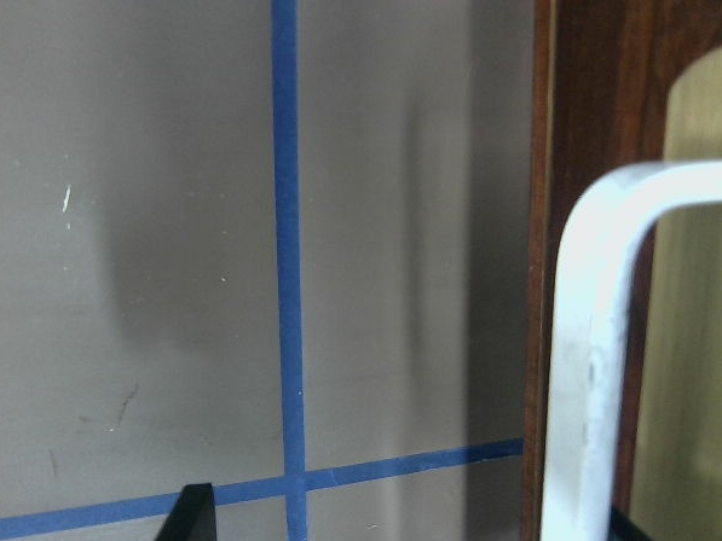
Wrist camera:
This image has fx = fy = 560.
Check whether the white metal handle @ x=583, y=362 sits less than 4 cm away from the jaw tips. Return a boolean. False
